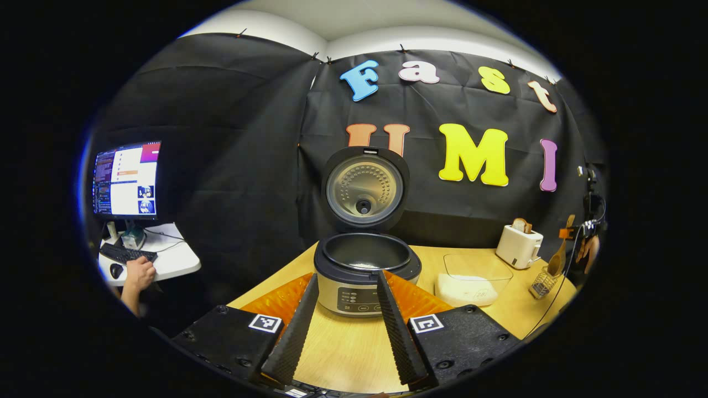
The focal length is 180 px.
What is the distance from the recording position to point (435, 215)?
70.5 centimetres

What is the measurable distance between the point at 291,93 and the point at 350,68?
43.0 cm

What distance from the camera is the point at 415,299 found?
91mm

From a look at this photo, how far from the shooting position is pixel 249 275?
0.789 metres

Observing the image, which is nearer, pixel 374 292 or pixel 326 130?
pixel 374 292

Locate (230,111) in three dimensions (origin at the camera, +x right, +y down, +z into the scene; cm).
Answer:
(-59.5, -49.3, 59.3)

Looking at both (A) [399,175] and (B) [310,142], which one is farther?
(B) [310,142]

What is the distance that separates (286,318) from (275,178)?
890 mm

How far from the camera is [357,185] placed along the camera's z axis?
1.475 ft

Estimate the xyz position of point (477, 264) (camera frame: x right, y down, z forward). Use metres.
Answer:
(0.480, 0.280, 0.508)

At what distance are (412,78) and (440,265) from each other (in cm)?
102.3

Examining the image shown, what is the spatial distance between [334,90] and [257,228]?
102.1 cm

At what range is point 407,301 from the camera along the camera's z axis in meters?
0.090

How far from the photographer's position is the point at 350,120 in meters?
0.852

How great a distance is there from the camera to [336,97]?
0.876 m

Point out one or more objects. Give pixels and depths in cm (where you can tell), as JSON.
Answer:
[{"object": "rice cooker", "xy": [365, 271], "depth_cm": 27.7}, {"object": "toaster", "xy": [519, 246]}, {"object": "rice container", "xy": [475, 279], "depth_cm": 37.3}, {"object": "chopstick holder", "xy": [542, 282]}, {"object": "worktop", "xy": [343, 354]}]

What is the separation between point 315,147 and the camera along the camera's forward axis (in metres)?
0.875

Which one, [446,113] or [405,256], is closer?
[405,256]
